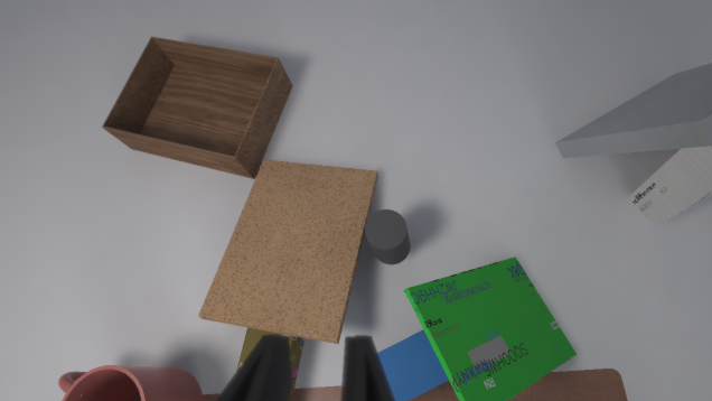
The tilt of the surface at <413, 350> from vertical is 90 degrees.
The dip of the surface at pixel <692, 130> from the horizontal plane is 90 degrees.
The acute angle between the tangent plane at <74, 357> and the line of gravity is 90 degrees.
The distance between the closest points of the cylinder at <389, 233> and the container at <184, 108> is 16.3 cm.
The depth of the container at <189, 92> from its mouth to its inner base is 5.4 cm.
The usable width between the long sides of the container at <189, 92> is 12.9 cm.
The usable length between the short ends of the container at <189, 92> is 17.4 cm.
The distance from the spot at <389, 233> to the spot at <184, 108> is 33.8 cm.
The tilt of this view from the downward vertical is 23 degrees.
